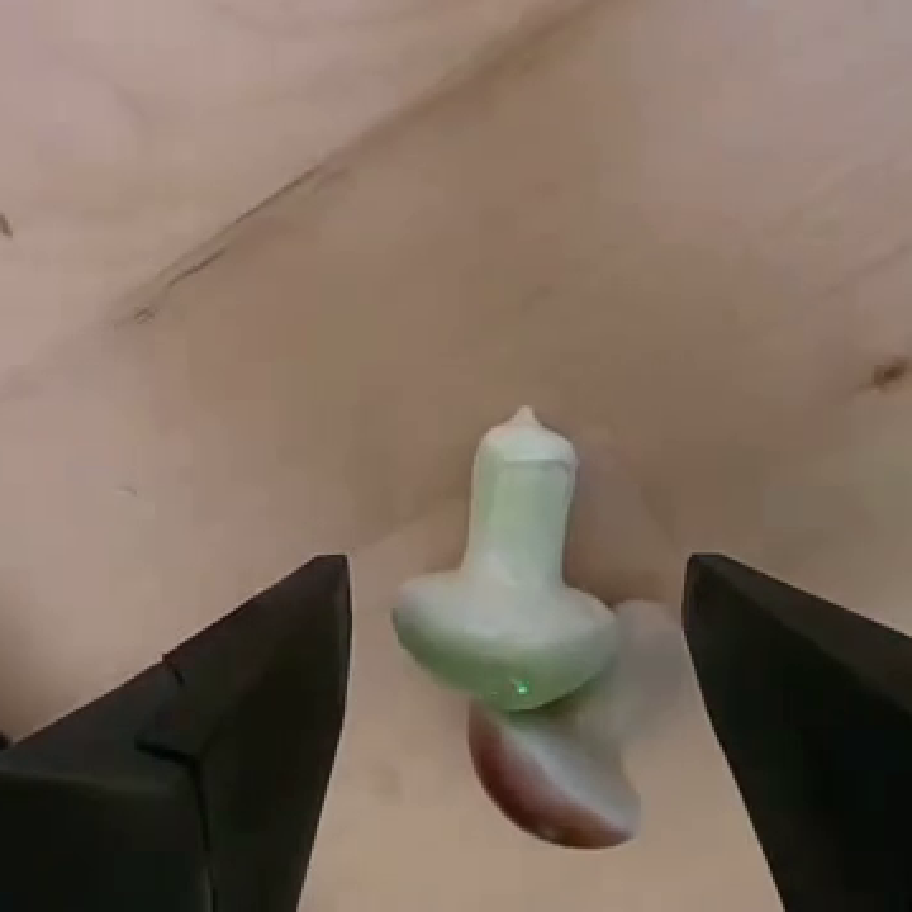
the mushroom at (510, 583) fingertip range = 0.6 centimeters
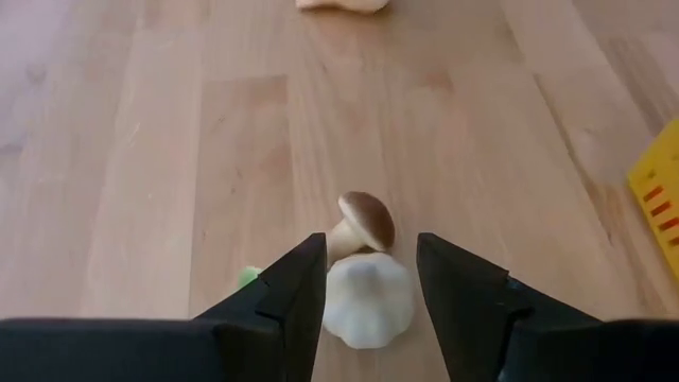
the brown-capped mushroom at (361, 224) fingertip range = 2.7 centimeters
